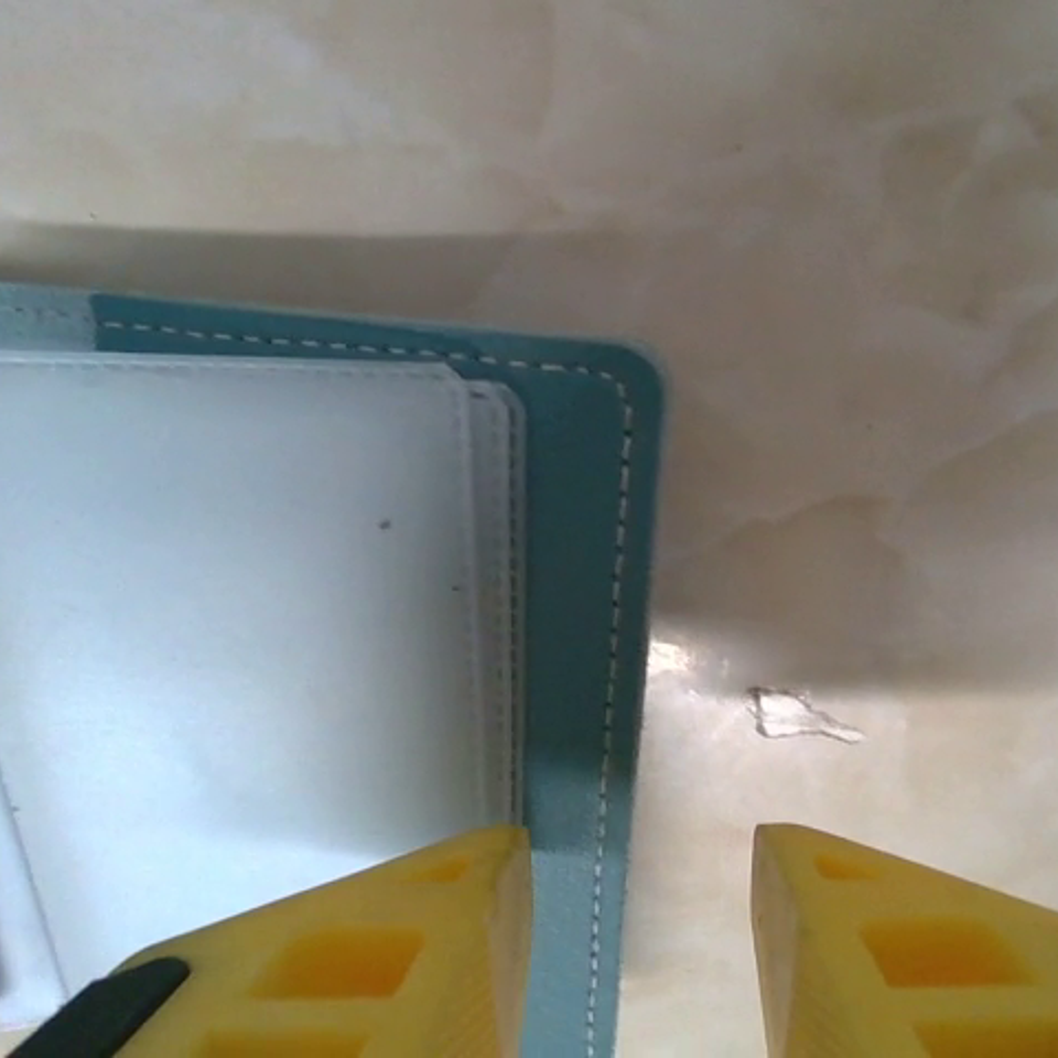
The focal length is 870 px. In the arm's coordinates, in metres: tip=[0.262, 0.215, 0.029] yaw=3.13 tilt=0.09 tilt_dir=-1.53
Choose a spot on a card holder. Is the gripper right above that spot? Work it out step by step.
Card holder: pixel (223, 616)
Spot straight below the gripper: (642, 757)
Gap right in the image ~ -0.049 m
Gap up in the image ~ 0.022 m
Image right, in the arm's axes = (cos(yaw), sin(yaw)) = (cos(3.13), sin(3.13)) = (-1.000, 0.012)
Image up, in the arm's axes = (-sin(yaw), cos(yaw)) = (-0.012, -1.000)
Move = gap right * image right + gap up * image up = -0.049 * (-1.000, 0.012) + 0.022 * (-0.012, -1.000) = (0.049, -0.023) m
Goal = tip + move = (0.262, 0.215) + (0.049, -0.023) = (0.311, 0.192) m
Length of the move = sqrt(0.049**2 + (-0.023)**2) = 0.054 m
Lined up (within 0.02 m)? 0.054 >= 0.02, so no
